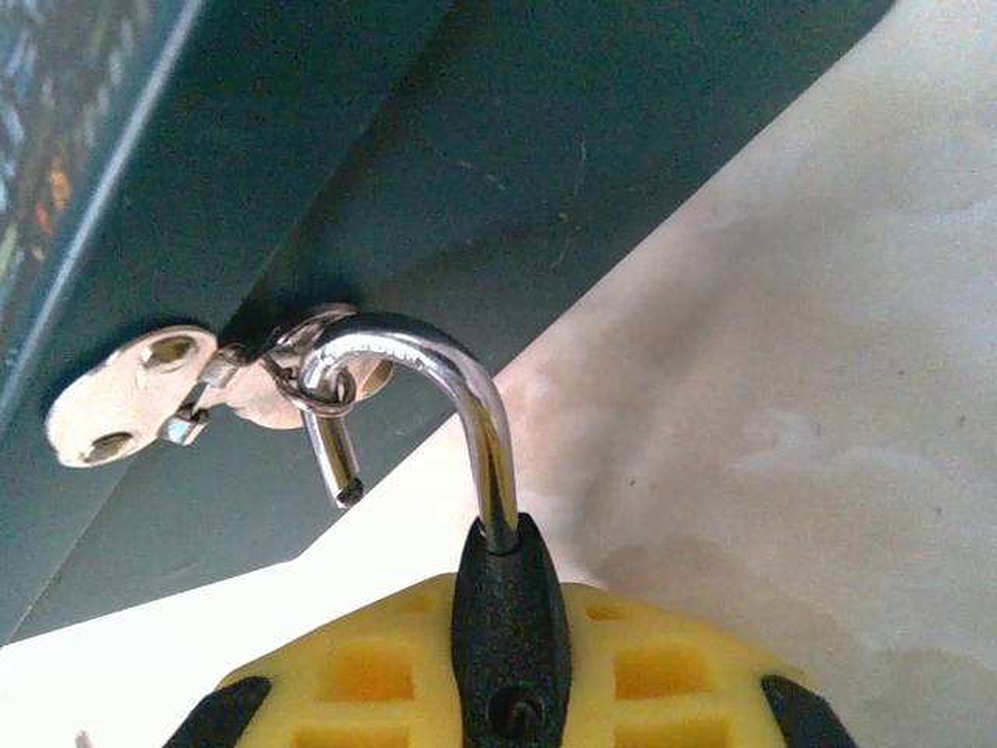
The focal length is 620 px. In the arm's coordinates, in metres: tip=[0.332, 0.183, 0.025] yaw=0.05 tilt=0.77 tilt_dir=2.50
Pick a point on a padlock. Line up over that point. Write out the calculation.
Padlock: at (489, 655)
Going straight down, the gripper lands at: (557, 584)
Gap right in the image ~ 0.015 m (measured parallel to the ground, though from here the point appears left of the landing spot)
Gap up in the image ~ 0.005 m (measured parallel to the ground, though from here the point appears below the landing spot)
Image right, in the arm's axes = (cos(yaw), sin(yaw)) = (cos(0.05), sin(0.05)) = (0.999, 0.050)
Image up, in the arm's axes = (-sin(yaw), cos(yaw)) = (-0.050, 0.999)
Move = gap right * image right + gap up * image up = 0.015 * (0.999, 0.050) + 0.005 * (-0.050, 0.999) = (0.015, 0.006) m
Target = tip + move = (0.332, 0.183) + (0.015, 0.006) = (0.347, 0.189) m
Length of the move = sqrt(0.015**2 + 0.006**2) = 0.016 m
Lined up already (within 0.02 m)? 0.016 < 0.02, so yes
